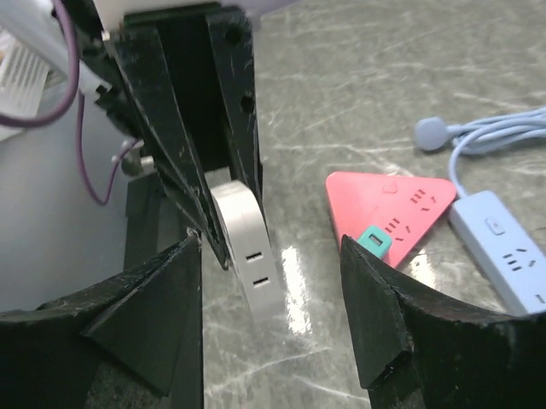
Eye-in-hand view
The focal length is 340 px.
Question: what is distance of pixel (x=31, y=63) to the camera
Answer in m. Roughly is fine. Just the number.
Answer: 0.72

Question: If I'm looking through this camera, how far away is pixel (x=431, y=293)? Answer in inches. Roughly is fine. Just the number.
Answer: 3

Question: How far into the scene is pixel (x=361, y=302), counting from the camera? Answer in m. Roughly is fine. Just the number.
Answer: 0.10

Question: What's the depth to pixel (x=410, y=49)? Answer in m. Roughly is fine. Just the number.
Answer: 0.48

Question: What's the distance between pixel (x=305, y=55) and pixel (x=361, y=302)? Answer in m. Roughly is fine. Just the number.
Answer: 0.52

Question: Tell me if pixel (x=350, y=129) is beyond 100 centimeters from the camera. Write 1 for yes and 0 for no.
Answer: 0

